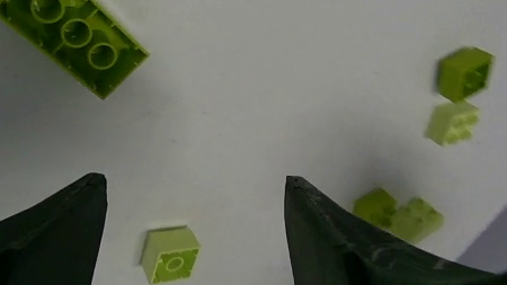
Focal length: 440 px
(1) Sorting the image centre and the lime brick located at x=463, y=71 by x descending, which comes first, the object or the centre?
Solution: The object
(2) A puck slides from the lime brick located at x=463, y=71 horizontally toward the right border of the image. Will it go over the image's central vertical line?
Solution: No
